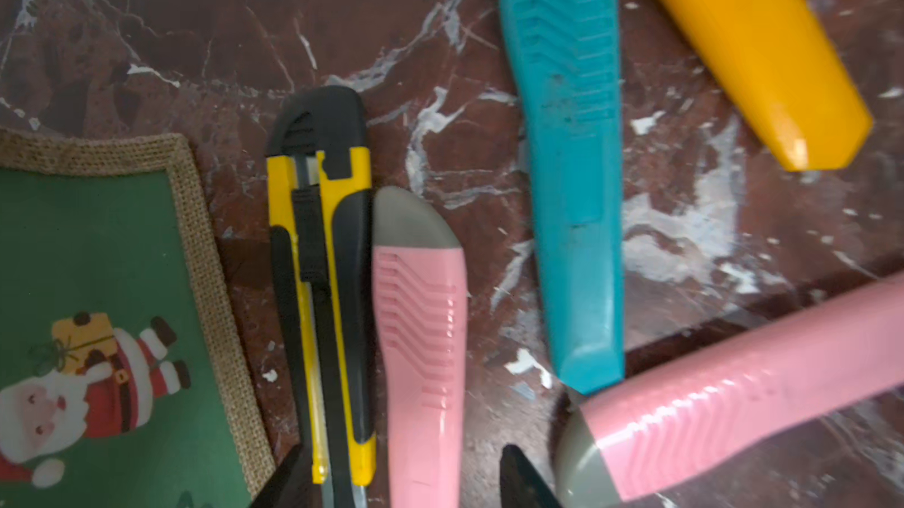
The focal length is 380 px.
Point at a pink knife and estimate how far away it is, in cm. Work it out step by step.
Position in the image: (418, 255)
Edge pixels: (387, 390), (464, 387)
Size in pixels = √((464 − 387)² + (390 − 387)²) = 77 px
Real size ≈ 2.9 cm
Depth = focal length × real size / size in pixels = 380 × 2.9 / 77 = 14.3 cm
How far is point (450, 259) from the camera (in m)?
0.131
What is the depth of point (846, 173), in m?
0.117
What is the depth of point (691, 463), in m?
0.121
